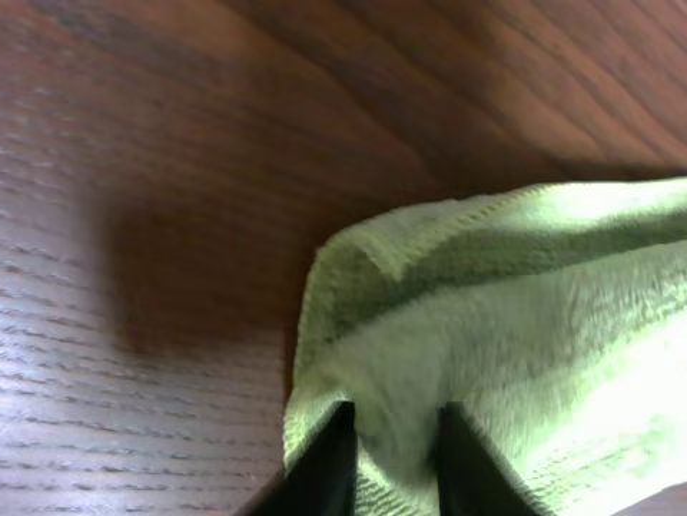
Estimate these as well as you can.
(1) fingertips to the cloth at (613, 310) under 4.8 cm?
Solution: Nope
